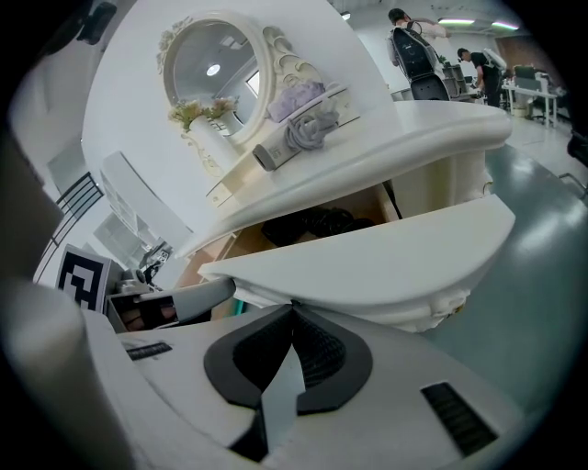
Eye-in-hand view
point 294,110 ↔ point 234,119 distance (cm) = 39.5
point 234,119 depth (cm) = 49.8
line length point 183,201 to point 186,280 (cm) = 77.0
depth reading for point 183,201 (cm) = 89.7
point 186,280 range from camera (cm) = 44.7
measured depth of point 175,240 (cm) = 106.0
